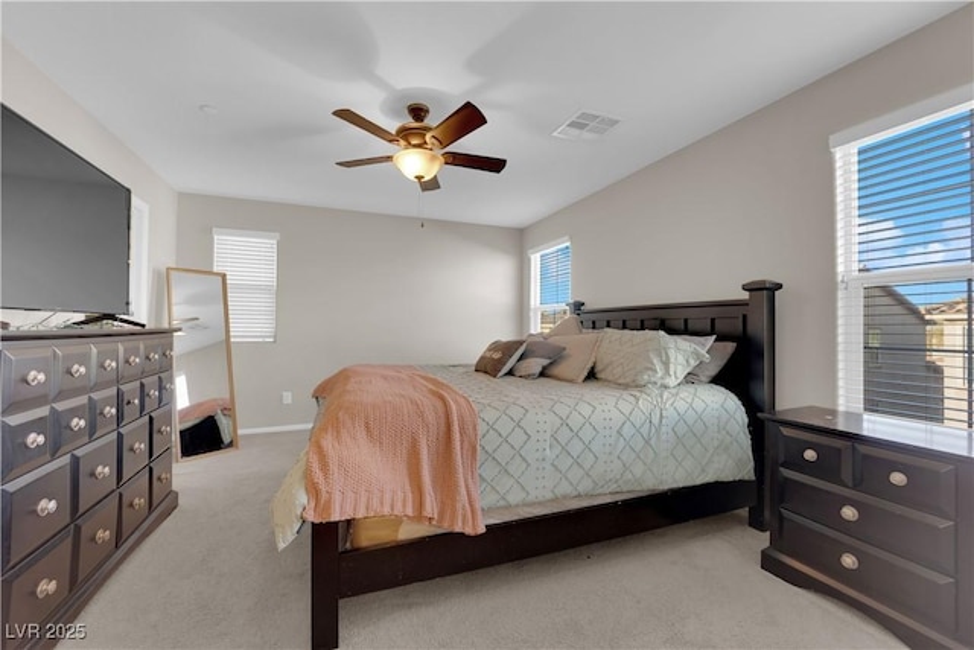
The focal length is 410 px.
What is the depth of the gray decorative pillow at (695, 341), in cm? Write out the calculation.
Endpoints: (674, 336), (716, 336)
Physical span: about 26.4 cm
Span in the image = 716 - 674 = 42 px
Distance = focal length * physical span / span in the image = 410 * 26.4 / 42 = 257.7 cm
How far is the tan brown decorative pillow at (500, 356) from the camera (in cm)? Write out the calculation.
Endpoints: (519, 339), (490, 376)
Physical span: about 33.7 cm
Span in the image = sqrt((519 - 490)^2 + (376 - 339)^2) = 47 px
Distance = focal length * physical span / span in the image = 410 * 33.7 / 47 = 294.0 cm
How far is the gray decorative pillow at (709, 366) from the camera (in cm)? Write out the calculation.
Endpoints: (729, 341), (694, 383)
Physical span: about 33.6 cm
Span in the image = sqrt((729 - 694)^2 + (383 - 341)^2) = 55 px
Distance = focal length * physical span / span in the image = 410 * 33.6 / 55 = 250.5 cm
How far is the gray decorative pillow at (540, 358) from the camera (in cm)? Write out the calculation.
Endpoints: (548, 339), (527, 378)
Physical span: about 31.1 cm
Span in the image = sqrt((548 - 527)^2 + (378 - 339)^2) = 44 px
Distance = focal length * physical span / span in the image = 410 * 31.1 / 44 = 289.8 cm
